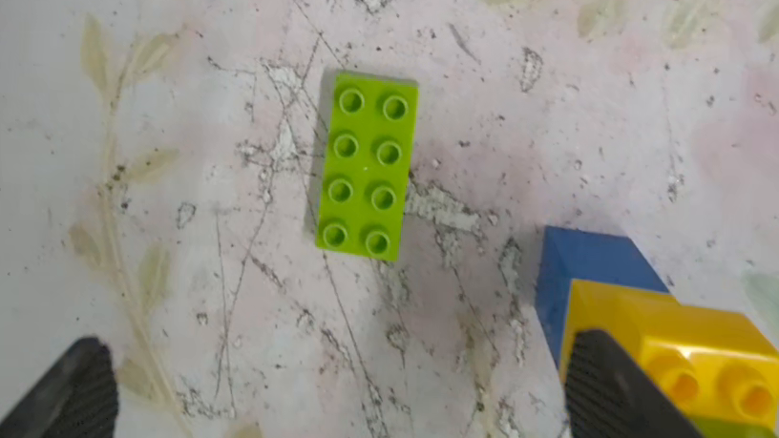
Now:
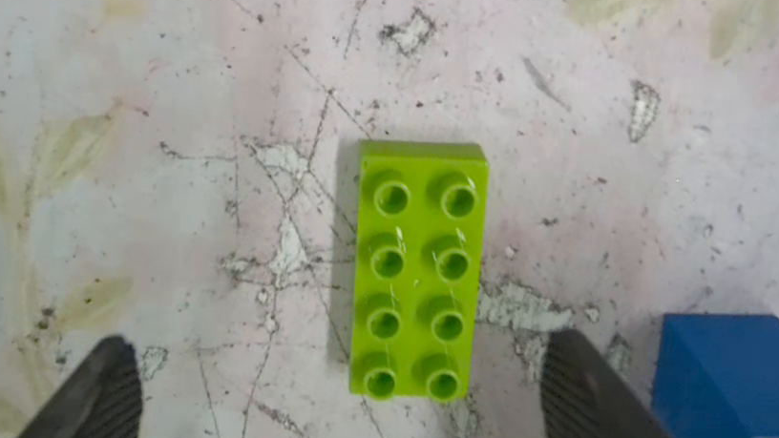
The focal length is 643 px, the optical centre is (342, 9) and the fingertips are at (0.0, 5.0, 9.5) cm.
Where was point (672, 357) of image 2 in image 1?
[551, 261]
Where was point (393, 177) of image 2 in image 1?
[353, 87]
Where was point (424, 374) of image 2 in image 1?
[365, 235]
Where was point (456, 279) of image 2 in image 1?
[390, 164]
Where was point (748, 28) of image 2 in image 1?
[604, 18]
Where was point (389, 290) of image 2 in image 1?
[345, 169]
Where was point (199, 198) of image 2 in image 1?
[228, 98]
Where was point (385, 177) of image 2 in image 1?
[348, 87]
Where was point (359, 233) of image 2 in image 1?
[330, 133]
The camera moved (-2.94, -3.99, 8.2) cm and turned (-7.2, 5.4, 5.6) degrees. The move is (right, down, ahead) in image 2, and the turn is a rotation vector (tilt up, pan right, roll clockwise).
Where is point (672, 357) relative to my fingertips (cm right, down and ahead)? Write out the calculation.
In image 1: (551, 261)
Lens distortion: small
With the camera's turn undone = (551, 261) rotated by (7.2, -5.4, -5.6) degrees = (497, 149)
Disparity in y = 149 - 357 = -208 px
Pixels from centre = 149 - 9 = 140 px
Depth = (focal length * move down - pixels from centre * move ahead) / disparity = (643 * (-3.99) - 140 * 8.2) / (-208) = (-2565.57 - 1148) / (-208) = -3713.57 / (-208) = 17.9 cm
Right of the camera ≈ 9.2 cm
Down from the camera ≈ 9.1 cm
From the fingertips = (right, down, depth) - fingertips = (9.2, 9.1, 17.9) - (0.0, 5.0, 9.5) = (9.2, 4.1, 8.4) cm
Would the fingertips close on that exact spot? no
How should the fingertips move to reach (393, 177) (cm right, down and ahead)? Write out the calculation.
In image 1: (353, 87)
Lens distortion: small
With the camera's turn undone = (353, 87) rotated by (7.2, -5.4, -5.6) degrees = (296, 7)
Disparity in y = 7 - 177 = -170 px
Pixels from centre = 7 - 9 = -2 px
Depth = (focal length * move down - pixels from centre * move ahead) / disparity = (643 * (-3.99) - (-2) * 8.2) / (-170) = (-2565.57 - (-16.4)) / (-170) = -2549.17 / (-170) = 15.0 cm
Right of the camera ≈ 1.2 cm
Down from the camera ≈ 3.7 cm
From the fingertips = (right, down, depth) - fingertips = (1.2, 3.7, 15.0) - (0.0, 5.0, 9.5) = (1.2, -1.3, 5.5) cm
Would the fingertips close on that exact spot? no
